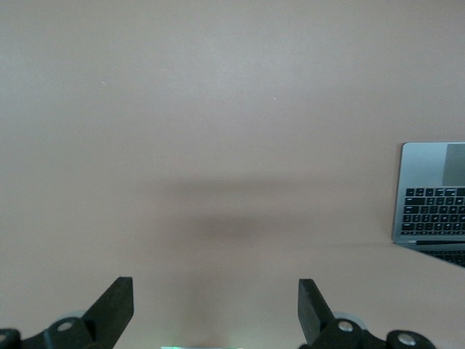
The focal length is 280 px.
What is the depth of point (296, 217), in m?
0.581
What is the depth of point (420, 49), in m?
0.509
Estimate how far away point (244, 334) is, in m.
0.642
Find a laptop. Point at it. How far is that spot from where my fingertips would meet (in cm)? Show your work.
Where the fingertips would meet: pixel (217, 284), depth ≈ 16.4 cm
Laptop: pixel (430, 201), depth ≈ 56.3 cm
Ahead = object depth − fingertip depth = 56.3 − 16.4 = 39.9 cm
Right of the fingertips ≈ 40.5 cm
Down from the fingertips ≈ -1.4 cm
Straight-line distance = √(ahead² + right² + down²) = √(39.9² + 40.5² + (-1.4)²) = 56.9 cm
